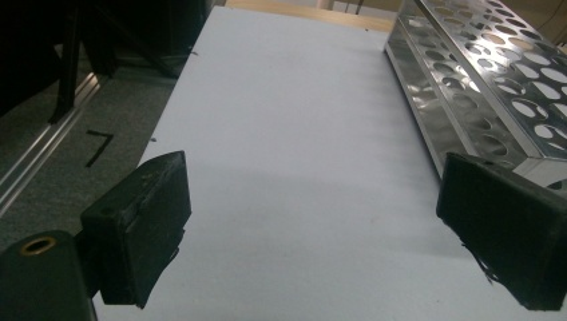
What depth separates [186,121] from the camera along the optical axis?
22.4 centimetres

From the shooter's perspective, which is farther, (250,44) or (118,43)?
(118,43)

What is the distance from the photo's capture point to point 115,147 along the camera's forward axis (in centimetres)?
108.2

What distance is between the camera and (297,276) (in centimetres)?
15.6

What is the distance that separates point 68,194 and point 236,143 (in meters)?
0.974

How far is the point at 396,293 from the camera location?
15.7 centimetres

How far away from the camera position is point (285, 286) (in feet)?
0.496

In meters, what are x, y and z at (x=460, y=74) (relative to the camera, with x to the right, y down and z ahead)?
(0.131, -0.064, 0.214)

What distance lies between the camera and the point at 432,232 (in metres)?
0.188

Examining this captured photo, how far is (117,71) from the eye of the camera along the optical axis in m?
1.399

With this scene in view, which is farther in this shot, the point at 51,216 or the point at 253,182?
the point at 51,216

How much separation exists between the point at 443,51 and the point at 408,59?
54 millimetres

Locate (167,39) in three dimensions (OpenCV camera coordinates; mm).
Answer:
(-538, -564, 1344)

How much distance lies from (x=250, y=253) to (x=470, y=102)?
177 millimetres

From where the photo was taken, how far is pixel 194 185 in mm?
186

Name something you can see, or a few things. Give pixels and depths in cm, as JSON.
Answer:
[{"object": "metal rack", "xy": [482, 86], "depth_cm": 18.1}]

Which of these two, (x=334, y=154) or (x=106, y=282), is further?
(x=334, y=154)

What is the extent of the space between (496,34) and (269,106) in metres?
0.199
